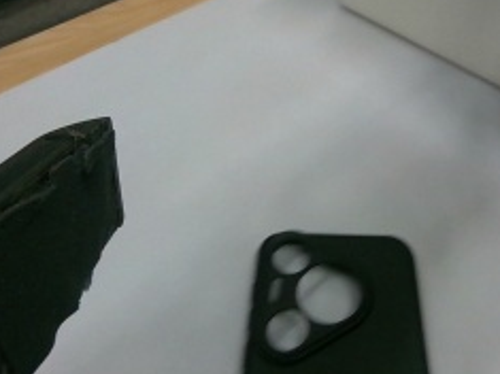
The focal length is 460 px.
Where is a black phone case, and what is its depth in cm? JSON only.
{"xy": [369, 345], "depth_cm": 19.4}
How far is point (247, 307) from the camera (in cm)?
21.9
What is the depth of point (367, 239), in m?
0.231
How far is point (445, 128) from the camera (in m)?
0.301
